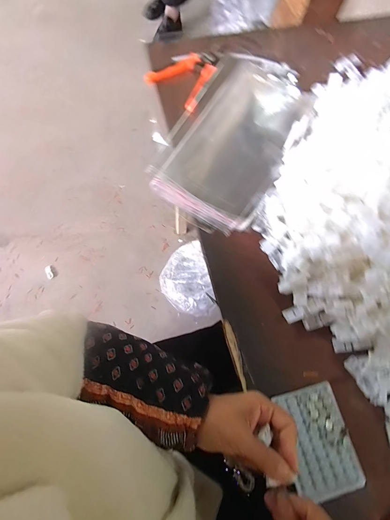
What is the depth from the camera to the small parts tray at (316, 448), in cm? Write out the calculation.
Edges: (296, 390), (337, 498)
Actual size across the line of sight ≈ 16.1 cm
Size in pixels = √((337 − 296)² + (498 − 390)²) = 116 px
Focal length ≈ 280 px
Depth = focal length × actual size ÷ size in pixels = 280 × 16.1 ÷ 116 = 38.9 cm
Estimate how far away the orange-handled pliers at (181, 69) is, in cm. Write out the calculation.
Edges: (218, 58), (184, 107)
Actual size across the line of sight ≈ 12.7 cm
Size in pixels = √((218 − 184)² + (107 − 58)²) = 60 px
Depth = focal length × actual size ÷ size in pixels = 280 × 12.7 ÷ 60 = 59.3 cm
